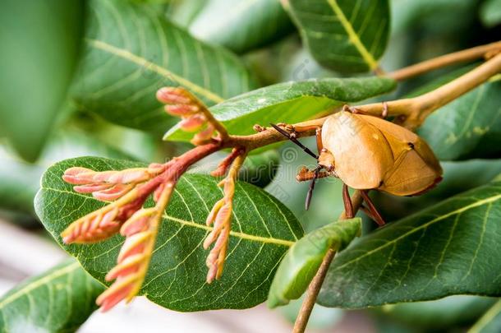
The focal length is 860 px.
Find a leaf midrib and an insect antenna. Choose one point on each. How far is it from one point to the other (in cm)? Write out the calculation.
Leaf midrib: pixel (196, 224), depth ≈ 17.2 cm
Insect antenna: pixel (295, 141), depth ≈ 16.1 cm
Difference across the image ≈ 2.5 cm
Depth difference = 17.2 - 16.1 = 1.1 cm
Total distance = sqrt(difference across the image^2 + depth difference^2) = sqrt(2.5^2 + 1.1^2) = 2.7 cm
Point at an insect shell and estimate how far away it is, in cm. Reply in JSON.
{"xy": [378, 155], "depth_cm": 15.9}
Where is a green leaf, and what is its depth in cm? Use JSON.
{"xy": [183, 238], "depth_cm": 17.0}
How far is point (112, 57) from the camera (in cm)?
22.4
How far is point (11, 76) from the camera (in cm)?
12.7
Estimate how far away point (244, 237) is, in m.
0.17
